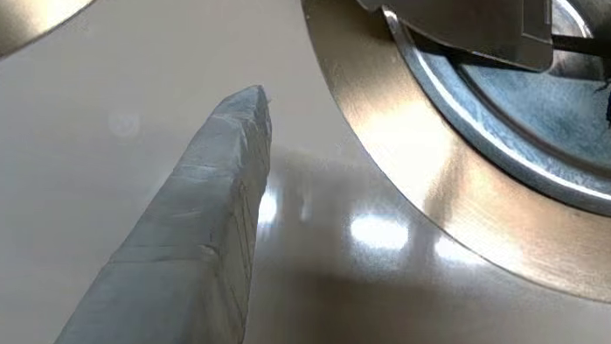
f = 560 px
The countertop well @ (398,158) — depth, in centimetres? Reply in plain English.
Measured from the camera, the countertop well @ (398,158) is 21.3 centimetres away.
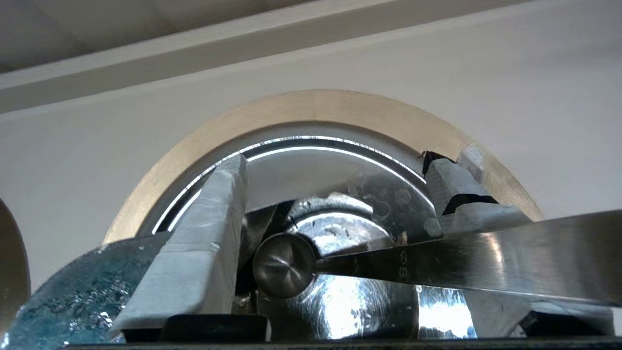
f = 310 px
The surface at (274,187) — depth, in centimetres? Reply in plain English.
Measured from the camera, the surface at (274,187) is 21.6 centimetres away.
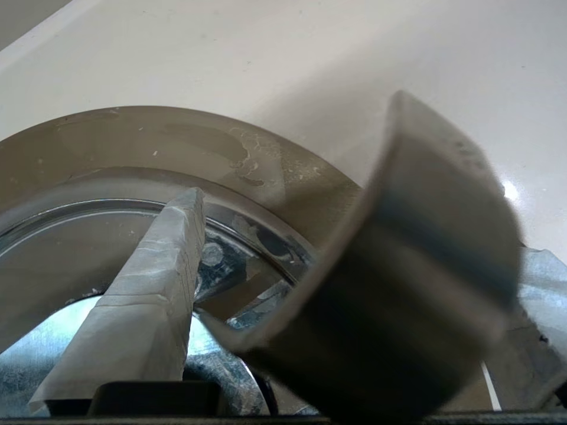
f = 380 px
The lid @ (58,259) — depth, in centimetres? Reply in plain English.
Measured from the camera, the lid @ (58,259) is 20.0 centimetres away.
